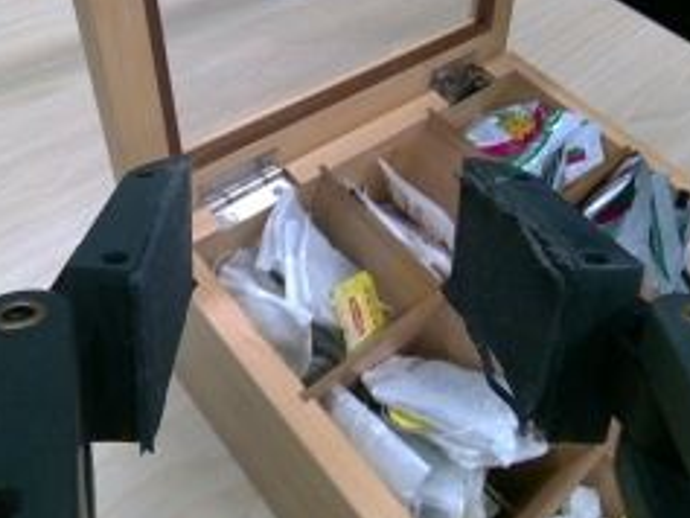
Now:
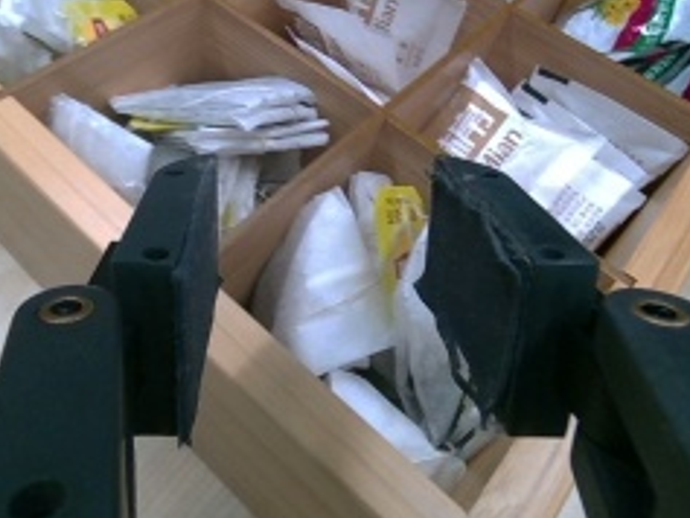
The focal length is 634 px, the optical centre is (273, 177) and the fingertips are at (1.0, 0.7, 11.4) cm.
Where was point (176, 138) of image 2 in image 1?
[434, 442]
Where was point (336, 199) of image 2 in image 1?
out of view
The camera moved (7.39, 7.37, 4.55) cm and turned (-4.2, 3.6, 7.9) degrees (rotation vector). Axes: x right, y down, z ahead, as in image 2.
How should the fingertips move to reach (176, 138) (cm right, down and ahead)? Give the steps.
Match in image 1: (434, 442)
Lens distortion: small
With the camera's turn undone = (434, 442) rotated by (4.2, -3.6, -7.9) degrees = (419, 365)
Parallax in x = 419 − 176 = 243 px
Pixels from centre = 419 − 273 = 146 px
Depth = (focal length × move right − pixels from centre × move ahead) / parallax = (634 × 7.39 − 146 × 4.55) / 243 = (4685.26 − 664.3) / 243 = 4020.96 / 243 = 16.5 cm
Right of the camera = (x − centre x) × depth / focal length = (176 − 273) × 16.5 / 634 = -2.5 cm
Down from the camera = (y − centre y) × depth / focal length = (138 − 177) × 16.5 / 634 = -1.0 cm
From the fingertips = (right, down, depth) − fingertips = (-2.5, -1.0, 16.5) − (1.0, 0.7, 11.4) = (-3.5, -1.7, 5.1) cm
Between the fingers? no
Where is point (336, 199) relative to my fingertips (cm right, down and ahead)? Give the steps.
Match in image 1: out of view, so can't triangulate
Depth ≈ 15.6 cm
Right of the camera = (x − centre x) × depth / focal length = (336 − 273) × 15.6 / 634 = 1.6 cm
Down from the camera = (y − centre y) × depth / focal length = (199 − 177) × 15.6 / 634 = 0.5 cm
From the fingertips = (right, down, depth) − fingertips = (1.6, 0.5, 15.6) − (1.0, 0.7, 11.4) = (0.6, -0.2, 4.2) cm
Between the fingers? no
